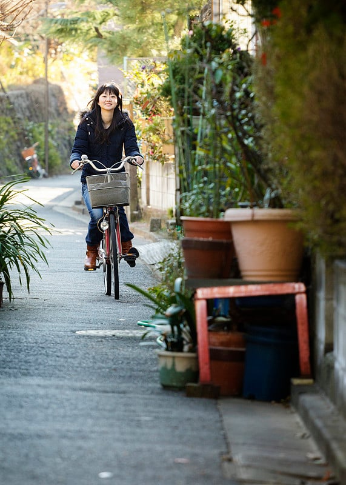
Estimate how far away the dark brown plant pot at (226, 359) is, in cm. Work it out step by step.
Opposite edges: (226, 331), (226, 396)
Real size ≈ 38.7 cm
Size in pixels = 396 - 331 = 65 px
Focal length ≈ 1770 px
Distance = focal length · real size / size in pixels = 1770 · 38.7 / 65 = 1053.8 cm
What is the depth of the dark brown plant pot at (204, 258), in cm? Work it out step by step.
Opposite edges: (183, 256), (233, 256)
Real size ≈ 29.5 cm
Size in pixels = 233 - 183 = 50 px
Distance = focal length · real size / size in pixels = 1770 · 29.5 / 50 = 1044.3 cm
